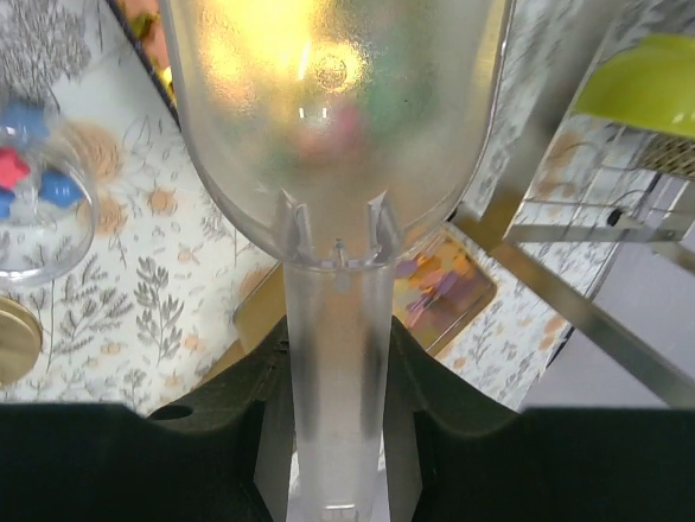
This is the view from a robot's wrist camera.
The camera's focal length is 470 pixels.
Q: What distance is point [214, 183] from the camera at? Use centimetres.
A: 9.0
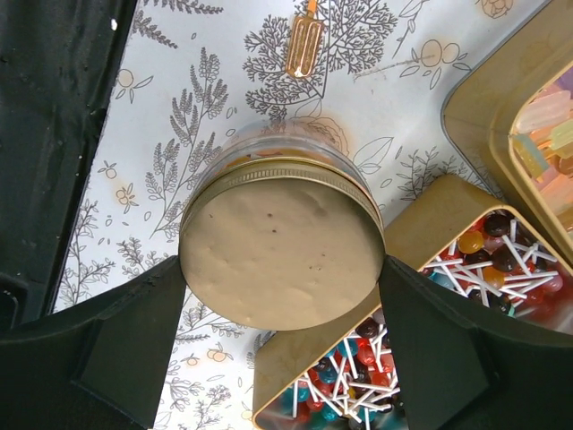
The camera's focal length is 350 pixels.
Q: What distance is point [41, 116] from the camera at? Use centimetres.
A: 18.2
